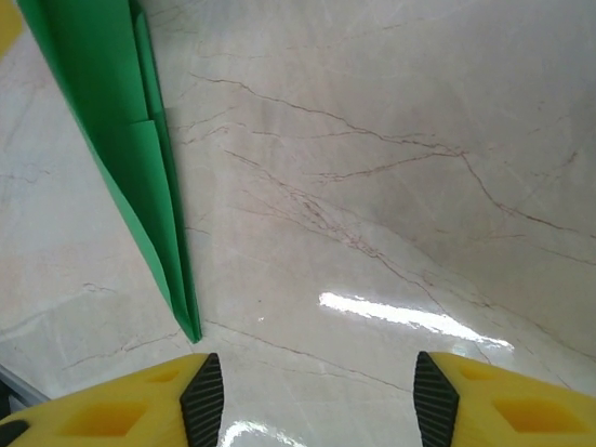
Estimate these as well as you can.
For the gripper to line up with the paper plane at pixel <101, 94>, what vertical move in the gripper frame is needed?

Relative to where the jaws point in the wrist view, the paper plane at pixel <101, 94> is 1.6 inches up.

How far forward until the jaws are level with the paper plane at pixel <101, 94>?

The forward offset of the paper plane at pixel <101, 94> from the gripper's fingertips along the gripper's pointing direction is 4.2 inches.

gripper has to go left to reach the paper plane at pixel <101, 94>? Return a boolean.

True

